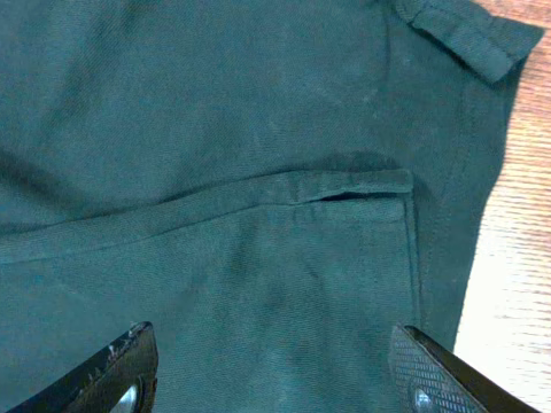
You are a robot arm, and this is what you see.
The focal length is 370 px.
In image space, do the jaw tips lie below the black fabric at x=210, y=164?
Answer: yes
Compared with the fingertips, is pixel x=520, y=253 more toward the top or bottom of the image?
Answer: top
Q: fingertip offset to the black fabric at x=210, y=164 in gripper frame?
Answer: left 3.1 cm, up 2.1 cm, forward 7.8 cm
